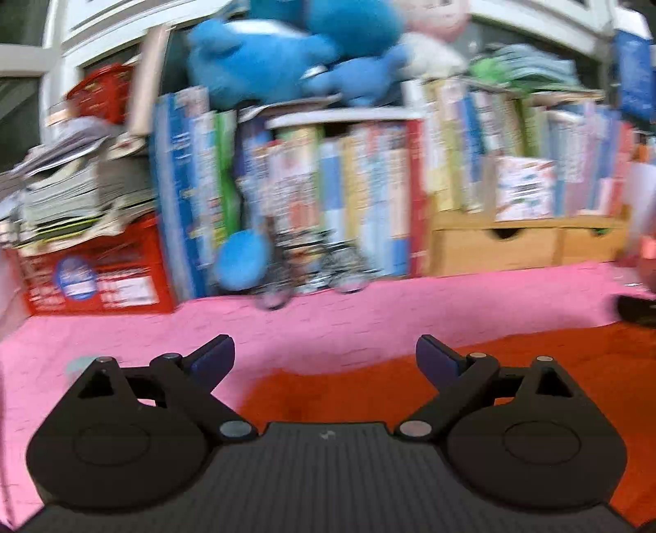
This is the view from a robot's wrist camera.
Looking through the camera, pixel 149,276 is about 36.3 centimetres away.
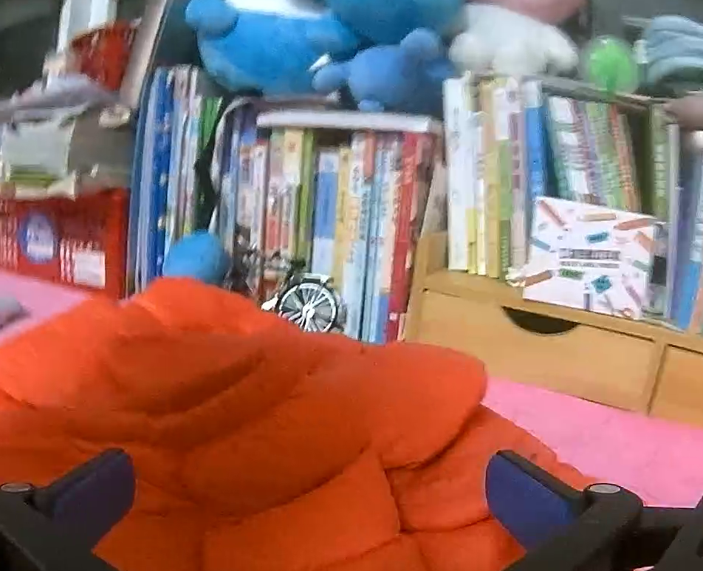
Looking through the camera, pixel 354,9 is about 52.5 centimetres away.
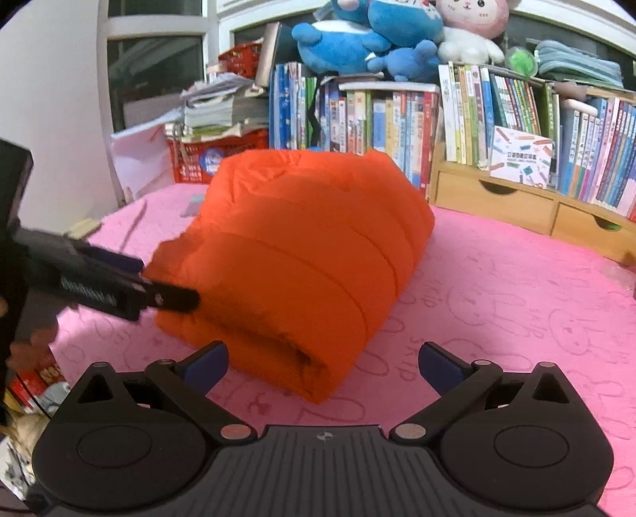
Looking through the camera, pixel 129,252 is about 41.6 centimetres away.
